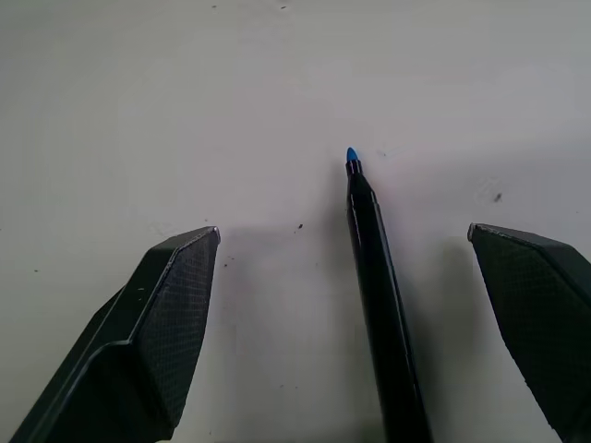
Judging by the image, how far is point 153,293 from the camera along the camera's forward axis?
65mm

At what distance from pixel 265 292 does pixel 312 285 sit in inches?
0.55

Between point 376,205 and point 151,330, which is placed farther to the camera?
point 376,205

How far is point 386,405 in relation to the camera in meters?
0.084

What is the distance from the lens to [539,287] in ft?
0.233

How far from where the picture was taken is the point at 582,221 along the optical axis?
109 mm

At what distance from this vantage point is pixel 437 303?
100 millimetres

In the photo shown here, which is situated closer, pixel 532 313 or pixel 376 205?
pixel 532 313

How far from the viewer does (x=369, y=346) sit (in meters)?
0.092

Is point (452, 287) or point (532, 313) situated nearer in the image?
point (532, 313)

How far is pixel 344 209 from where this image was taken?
116mm

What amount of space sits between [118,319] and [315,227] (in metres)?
0.067

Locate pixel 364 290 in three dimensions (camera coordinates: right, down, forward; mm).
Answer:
(20, 18, 97)

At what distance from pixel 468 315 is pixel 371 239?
0.107ft

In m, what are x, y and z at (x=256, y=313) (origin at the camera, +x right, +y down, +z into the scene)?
(-0.010, 0.027, 0.105)

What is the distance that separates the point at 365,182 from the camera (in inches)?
4.42

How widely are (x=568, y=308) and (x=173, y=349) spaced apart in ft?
0.237

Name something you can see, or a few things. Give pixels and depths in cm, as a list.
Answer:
- marker (378, 305): 9.4 cm
